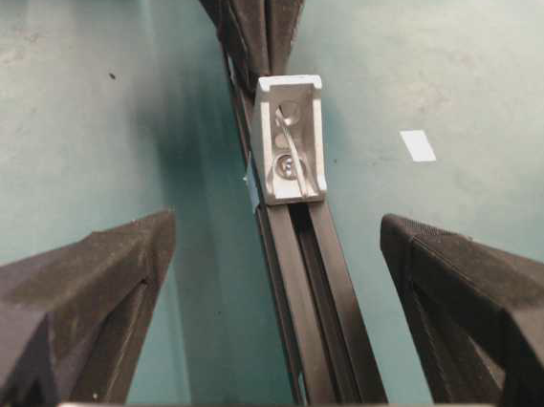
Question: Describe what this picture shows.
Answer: Two dark gripper fingers reach toward a dark slotted bar with a silver metal bracket on it, above a pale green surface.

Question: The surface at x=476, y=333 and the surface at x=228, y=94: which is further from the camera?
Answer: the surface at x=228, y=94

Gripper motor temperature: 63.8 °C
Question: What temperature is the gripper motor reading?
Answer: The gripper motor reads 63.8 °C.

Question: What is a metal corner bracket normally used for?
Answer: Joining two parts at an angle

Question: What's the depth of the fitting @ x=291, y=138 in this frame, in m?
Answer: 0.196 metres

